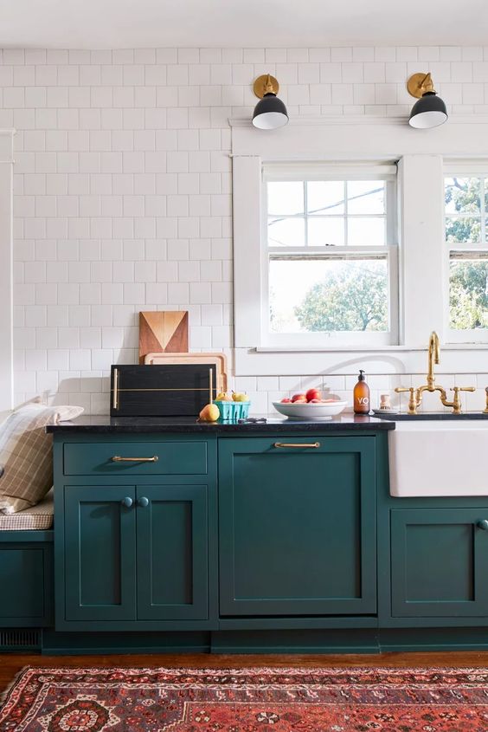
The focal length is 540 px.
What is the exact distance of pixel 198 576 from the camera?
233 cm

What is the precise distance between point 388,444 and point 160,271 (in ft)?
5.22

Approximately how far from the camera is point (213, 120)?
10.2 feet

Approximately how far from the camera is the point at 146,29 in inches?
117

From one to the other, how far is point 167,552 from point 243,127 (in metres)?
2.32

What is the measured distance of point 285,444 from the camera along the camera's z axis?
2354mm

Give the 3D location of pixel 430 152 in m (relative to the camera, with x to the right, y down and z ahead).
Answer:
(1.07, -1.22, 3.13)

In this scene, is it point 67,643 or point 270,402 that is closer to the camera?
point 67,643

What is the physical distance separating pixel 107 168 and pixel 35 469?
1.72m

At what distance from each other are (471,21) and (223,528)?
295 cm

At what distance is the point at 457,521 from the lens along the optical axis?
92.9 inches

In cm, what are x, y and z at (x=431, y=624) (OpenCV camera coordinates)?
(81, 111, 235)

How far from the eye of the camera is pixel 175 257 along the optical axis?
3.11 metres

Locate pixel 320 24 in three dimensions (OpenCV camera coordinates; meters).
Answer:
(0.41, -1.85, 2.95)

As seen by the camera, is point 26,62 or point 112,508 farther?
point 26,62

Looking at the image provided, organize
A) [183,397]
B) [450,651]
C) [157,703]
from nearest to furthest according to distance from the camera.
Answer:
[157,703]
[450,651]
[183,397]

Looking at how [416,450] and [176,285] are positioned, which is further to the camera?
[176,285]

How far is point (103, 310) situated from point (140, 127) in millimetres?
1066

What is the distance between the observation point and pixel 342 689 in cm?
211

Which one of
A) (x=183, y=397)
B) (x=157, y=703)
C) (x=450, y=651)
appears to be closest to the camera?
(x=157, y=703)

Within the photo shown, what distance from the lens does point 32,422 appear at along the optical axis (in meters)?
2.56

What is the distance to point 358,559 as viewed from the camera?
2355mm

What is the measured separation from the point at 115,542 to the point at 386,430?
1.27 metres
